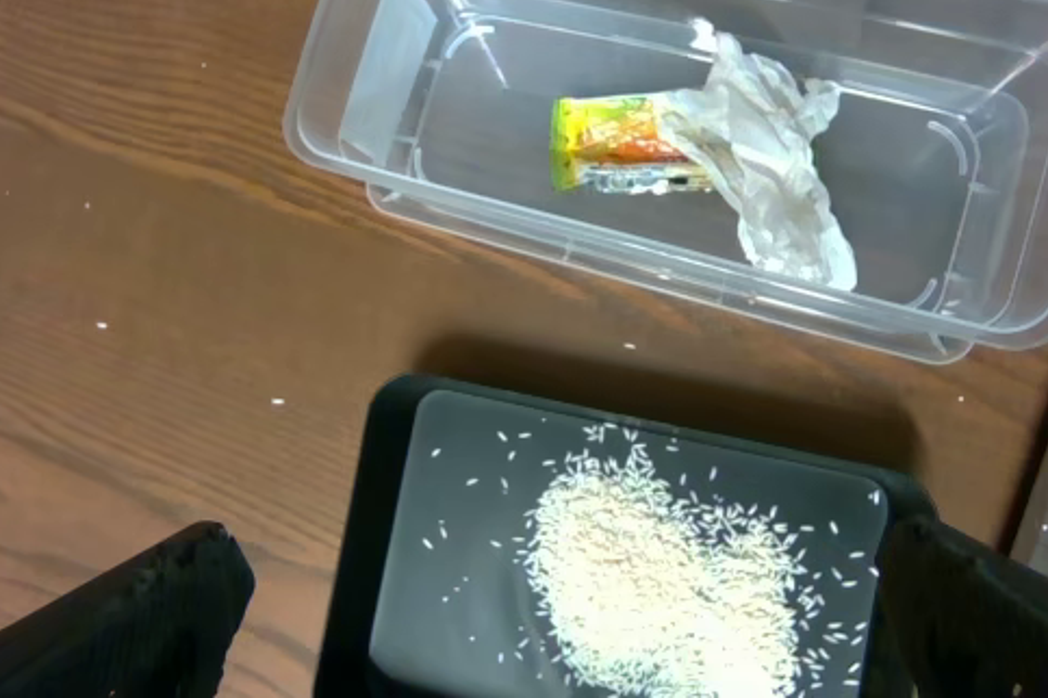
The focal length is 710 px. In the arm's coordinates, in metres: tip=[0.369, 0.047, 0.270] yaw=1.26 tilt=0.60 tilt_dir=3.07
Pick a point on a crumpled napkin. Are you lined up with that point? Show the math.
Crumpled napkin: at (777, 176)
Going straight down, the gripper lands at: (634, 438)
Error right in the picture ≈ 0.067 m
Error up in the picture ≈ 0.121 m
Picture right, in the arm's axes = (cos(yaw), sin(yaw)) = (cos(1.26), sin(1.26)) = (0.306, 0.952)
Picture up, in the arm's axes = (-sin(yaw), cos(yaw)) = (-0.952, 0.306)
Move = error right × picture right + error up × picture up = 0.067 × (0.306, 0.952) + 0.121 × (-0.952, 0.306) = (-0.095, 0.101) m
Target = tip + move = (0.369, 0.047) + (-0.095, 0.101) = (0.274, 0.148) m
Length of the move = √((-0.095)² + 0.101²) = 0.139 m
Lined up (within 0.02 m)? 0.139 ≥ 0.02, so no
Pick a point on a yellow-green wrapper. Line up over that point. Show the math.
Yellow-green wrapper: at (628, 146)
Going straight down, the gripper lands at: (634, 438)
Error right in the picture ≈ -0.002 m
Error up in the picture ≈ 0.146 m
Picture right, in the arm's axes = (cos(yaw), sin(yaw)) = (cos(1.26), sin(1.26)) = (0.306, 0.952)
Picture up, in the arm's axes = (-sin(yaw), cos(yaw)) = (-0.952, 0.306)
Move = error right × picture right + error up × picture up = -0.002 × (0.306, 0.952) + 0.146 × (-0.952, 0.306) = (-0.140, 0.043) m
Target = tip + move = (0.369, 0.047) + (-0.140, 0.043) = (0.229, 0.090) m
Length of the move = √((-0.140)² + 0.043²) = 0.146 m
Already lined up (within 0.02 m)? 0.146 ≥ 0.02, so no
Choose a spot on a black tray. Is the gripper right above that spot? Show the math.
Black tray: at (398, 547)
Going straight down, the gripper lands at: (634, 438)
Error right in the picture ≈ -0.129 m
Error up in the picture ≈ -0.062 m
Picture right, in the arm's axes = (cos(yaw), sin(yaw)) = (cos(1.26), sin(1.26)) = (0.306, 0.952)
Picture up, in the arm's axes = (-sin(yaw), cos(yaw)) = (-0.952, 0.306)
Move = error right × picture right + error up × picture up = -0.129 × (0.306, 0.952) + (-0.062) × (-0.952, 0.306) = (0.020, -0.142) m
Target = tip + move = (0.369, 0.047) + (0.020, -0.142) = (0.389, -0.095) m
Length of the move = √(0.020² + (-0.142)²) = 0.143 m
Lined up (within 0.02 m)? 0.143 ≥ 0.02, so no
